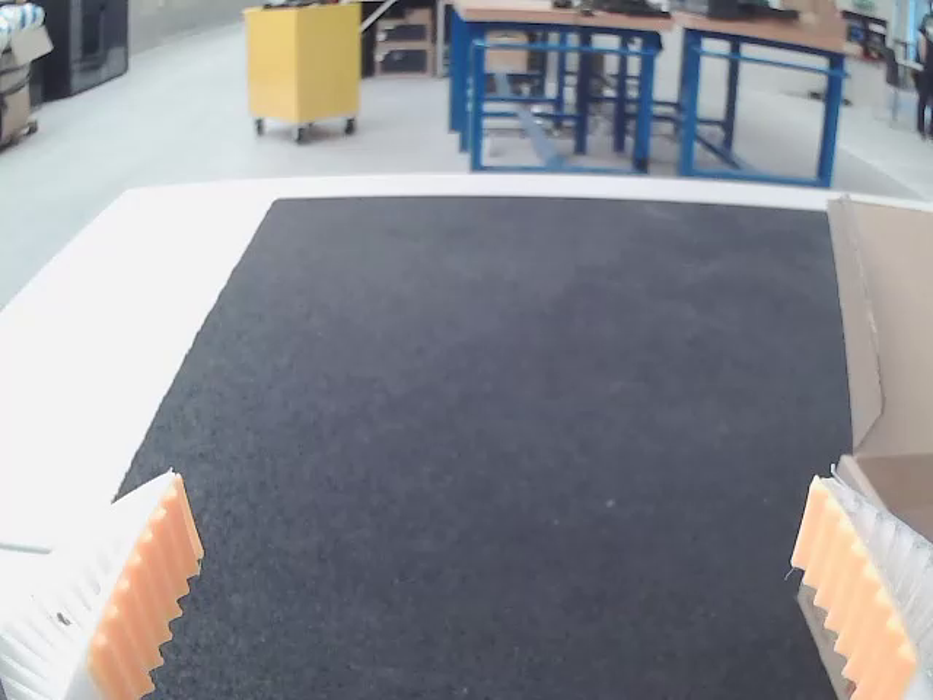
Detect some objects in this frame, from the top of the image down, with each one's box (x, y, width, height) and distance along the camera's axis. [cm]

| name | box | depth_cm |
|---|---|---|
| yellow cabinet | [245, 3, 117, 138] | 464.0 |
| blue workbench | [675, 13, 171, 174] | 310.0 |
| cardboard box | [376, 19, 56, 25] | 701.6 |
| cardboard box | [376, 42, 57, 35] | 712.4 |
| cardboard box | [813, 197, 120, 502] | 34.8 |
| black mat | [124, 198, 726, 502] | 48.6 |
| cardboard box | [797, 585, 59, 115] | 34.7 |

